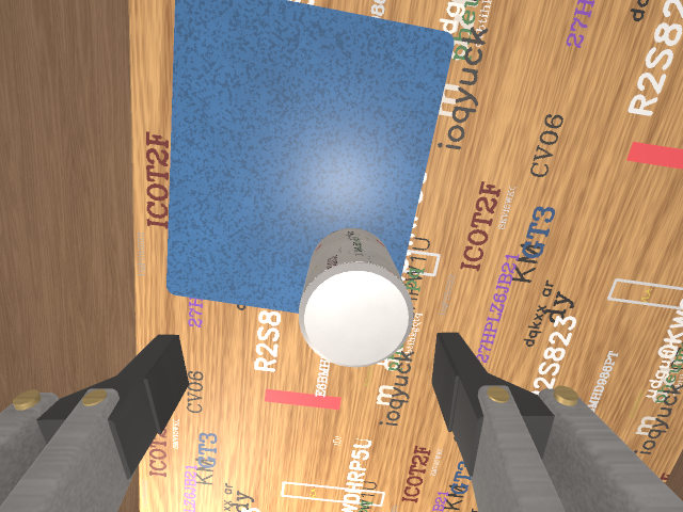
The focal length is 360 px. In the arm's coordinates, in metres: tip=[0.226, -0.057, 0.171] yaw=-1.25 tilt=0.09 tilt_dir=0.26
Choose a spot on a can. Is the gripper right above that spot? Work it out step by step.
Can: at (354, 301)
Going straight down, the gripper lands at: (328, 222)
Gap right in the image ~ 0.018 m
Gap up in the image ~ -0.028 m
Image right, in the arm's axes = (cos(yaw), sin(yaw)) = (cos(-1.25), sin(-1.25)) = (0.315, -0.949)
Image up, in the arm's axes = (-sin(yaw), cos(yaw)) = (0.949, 0.315)
Move = gap right * image right + gap up * image up = 0.018 * (0.315, -0.949) + (-0.028) * (0.949, 0.315) = (-0.021, -0.026) m
New position = tip + move = (0.226, -0.057) + (-0.021, -0.026) = (0.205, -0.083) m
Distance to move = sqrt((-0.021)**2 + (-0.026)**2) = 0.033 m
Lined up (within 0.02 m)? 0.033 >= 0.02, so no
